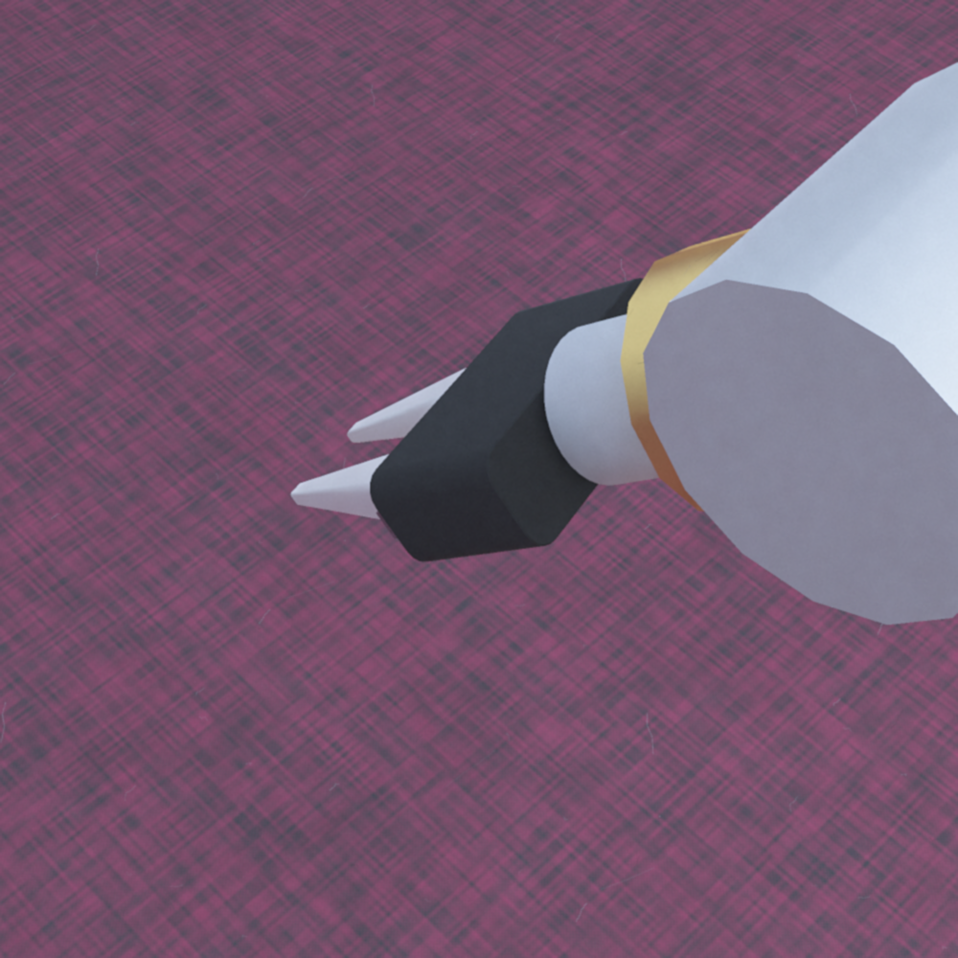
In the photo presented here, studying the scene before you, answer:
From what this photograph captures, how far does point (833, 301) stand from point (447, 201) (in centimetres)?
87.5

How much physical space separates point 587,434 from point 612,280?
27.76 inches

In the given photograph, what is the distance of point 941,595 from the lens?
0.40 metres

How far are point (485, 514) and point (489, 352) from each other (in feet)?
0.26

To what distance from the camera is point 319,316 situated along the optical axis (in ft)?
3.79

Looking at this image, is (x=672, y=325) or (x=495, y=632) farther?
(x=495, y=632)

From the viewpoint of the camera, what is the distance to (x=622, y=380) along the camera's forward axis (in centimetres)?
47.5

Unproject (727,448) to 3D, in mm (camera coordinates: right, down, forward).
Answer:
(61, -7, 425)

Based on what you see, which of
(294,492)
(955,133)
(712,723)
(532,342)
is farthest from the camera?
(712,723)

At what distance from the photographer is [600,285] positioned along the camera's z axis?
117.7 cm

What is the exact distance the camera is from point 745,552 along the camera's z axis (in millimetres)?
446

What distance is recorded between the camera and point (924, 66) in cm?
132.6

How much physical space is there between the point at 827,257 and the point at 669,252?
0.83 m

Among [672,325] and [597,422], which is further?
[597,422]

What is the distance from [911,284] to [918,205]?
0.03 metres

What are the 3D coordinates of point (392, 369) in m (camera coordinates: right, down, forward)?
(-0.056, -0.071, 1.127)

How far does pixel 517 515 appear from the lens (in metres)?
0.49

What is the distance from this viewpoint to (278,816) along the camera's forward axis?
3.050 feet

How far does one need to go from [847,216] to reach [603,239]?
81.9cm

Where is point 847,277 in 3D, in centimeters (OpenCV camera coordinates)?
(7.9, -4.3, 37.5)

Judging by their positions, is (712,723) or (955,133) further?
(712,723)

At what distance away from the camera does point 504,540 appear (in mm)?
498

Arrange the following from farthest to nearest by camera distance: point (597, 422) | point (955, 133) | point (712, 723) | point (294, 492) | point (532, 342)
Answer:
point (712, 723), point (294, 492), point (532, 342), point (597, 422), point (955, 133)
